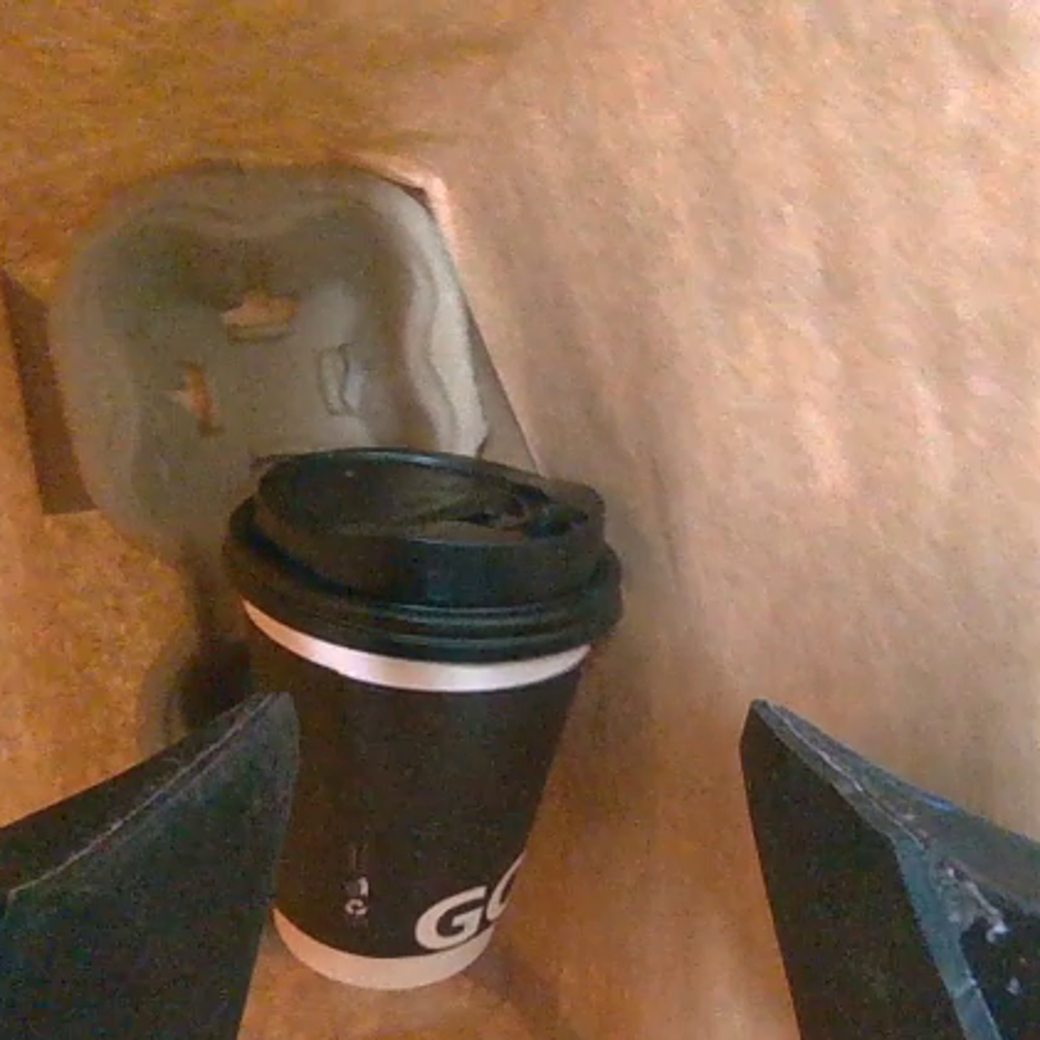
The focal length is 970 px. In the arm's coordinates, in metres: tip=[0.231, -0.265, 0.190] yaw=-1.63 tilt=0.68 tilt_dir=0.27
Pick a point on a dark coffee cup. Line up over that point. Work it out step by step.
Dark coffee cup: pixel (428, 594)
Going straight down, the gripper lands at: (565, 658)
Offset right in the image ≈ -0.023 m
Offset up in the image ≈ 0.014 m
Image right, in the arm's axes = (cos(yaw), sin(yaw)) = (cos(-1.63), sin(-1.63)) = (-0.059, -0.998)
Image up, in the arm's axes = (-sin(yaw), cos(yaw)) = (0.998, -0.059)
Move = offset right × image right + offset up × image up = -0.023 × (-0.059, -0.998) + 0.014 × (0.998, -0.059) = (0.015, 0.022) m
Target = tip + move = (0.231, -0.265) + (0.015, 0.022) = (0.246, -0.243) m
Distance to move = √(0.015² + 0.022²) = 0.027 m
Lined up before moving (within 0.02 m)? 0.027 ≥ 0.02, so no
